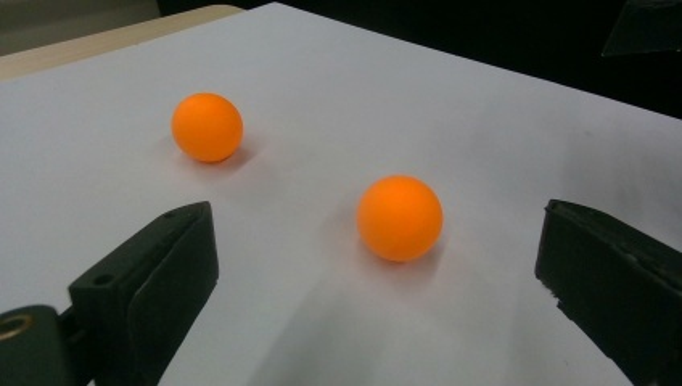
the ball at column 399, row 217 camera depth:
14.8 cm.
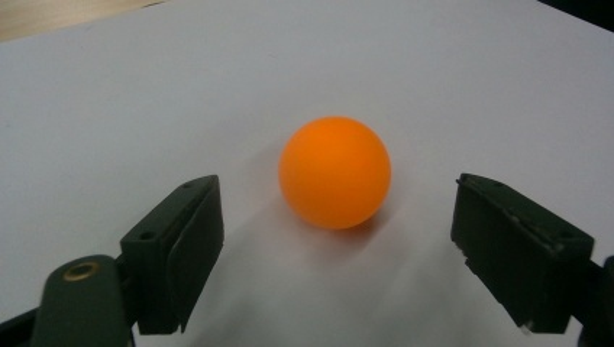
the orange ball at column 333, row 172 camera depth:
9.7 cm.
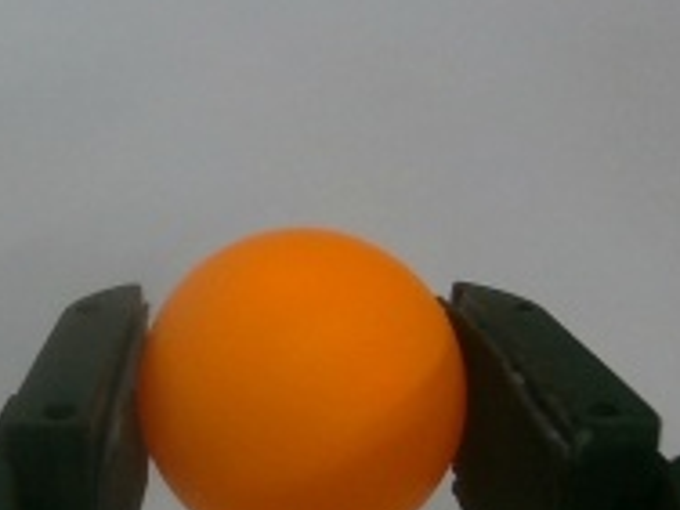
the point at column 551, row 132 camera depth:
30.9 cm.
